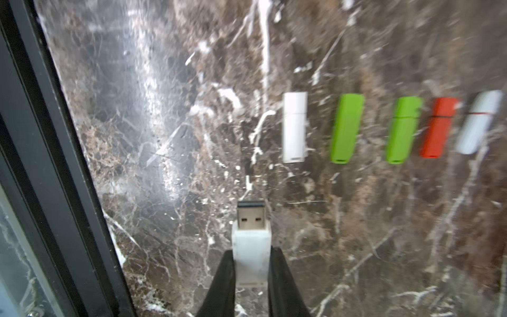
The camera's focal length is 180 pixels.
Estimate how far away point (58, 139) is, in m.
0.135
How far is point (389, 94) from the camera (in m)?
0.164
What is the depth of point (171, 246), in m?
0.173
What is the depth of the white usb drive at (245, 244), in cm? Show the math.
True span ≈ 1.8 cm
Edge pixels: (231, 244), (271, 244)
Span in the image = 271 − 231 = 40 px
Depth = focal length × true span / span in the image = 180 × 1.8 / 40 = 8.1 cm
